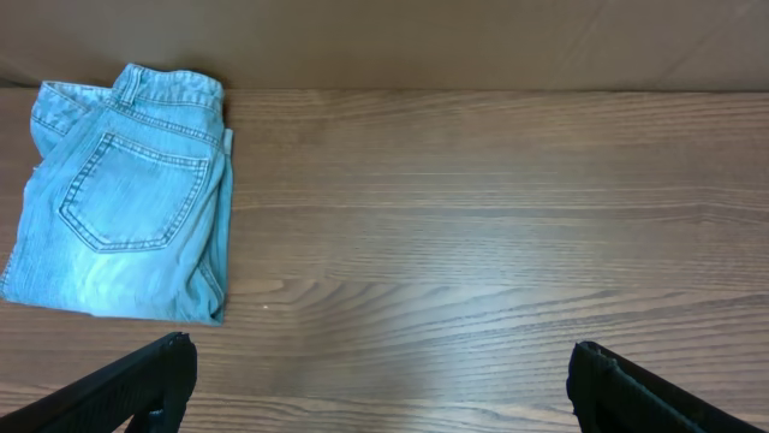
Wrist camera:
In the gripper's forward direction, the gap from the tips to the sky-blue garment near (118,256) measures 26.7 cm.
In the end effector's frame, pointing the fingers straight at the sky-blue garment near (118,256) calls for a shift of 27.5 cm left and 13.8 cm down.
